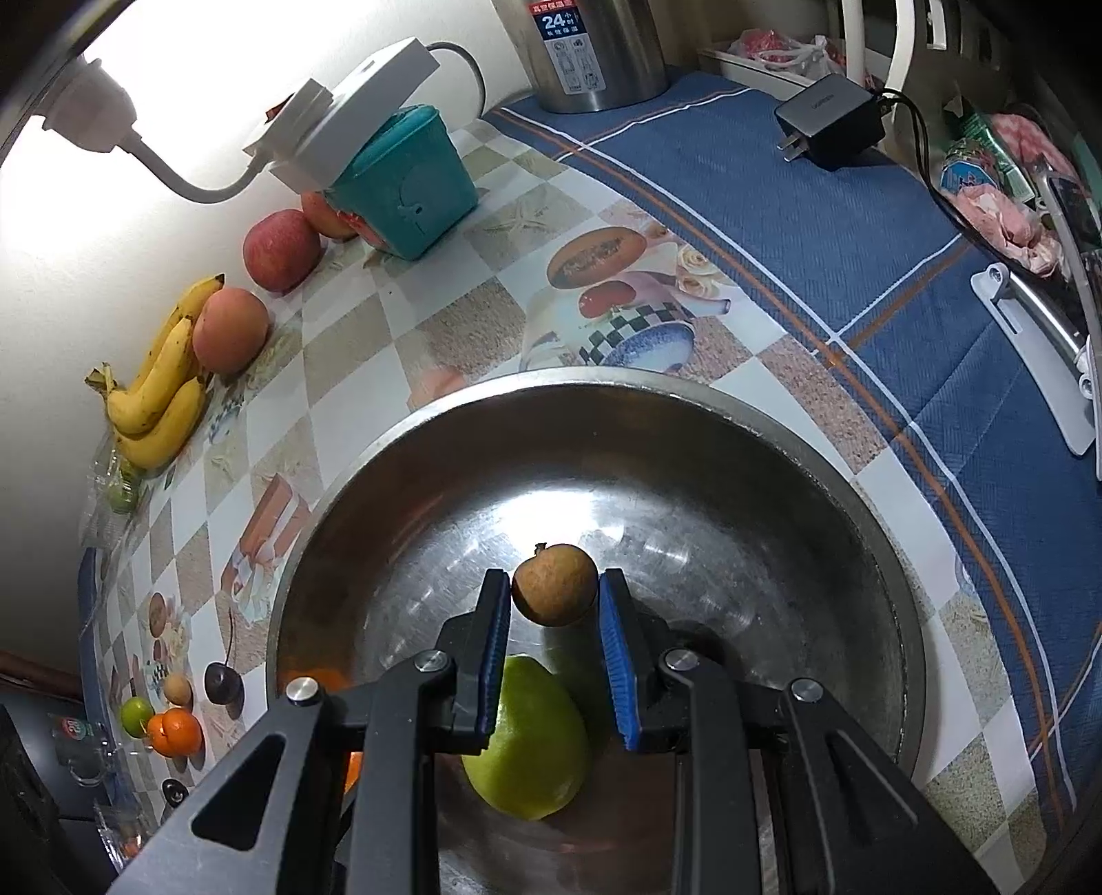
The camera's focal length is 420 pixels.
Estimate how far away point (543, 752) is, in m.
0.099
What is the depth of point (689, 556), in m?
0.136
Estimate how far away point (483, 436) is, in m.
0.152
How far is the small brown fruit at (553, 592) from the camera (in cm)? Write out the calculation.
Actual size ≈ 2.4 cm
Opposite edges: (551, 626), (557, 544)
Size in the image = √((557 − 551)² + (626 − 544)²) = 82 px
Depth = focal length × actual size / size in the image = 420 × 2.4 / 82 = 12.3 cm
